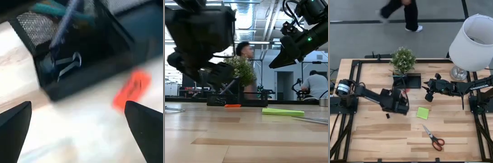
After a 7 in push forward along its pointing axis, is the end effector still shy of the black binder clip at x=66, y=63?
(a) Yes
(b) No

(b)

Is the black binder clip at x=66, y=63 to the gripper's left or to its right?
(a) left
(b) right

(a)

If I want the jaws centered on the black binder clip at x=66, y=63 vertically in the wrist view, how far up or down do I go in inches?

up by 0.5 in

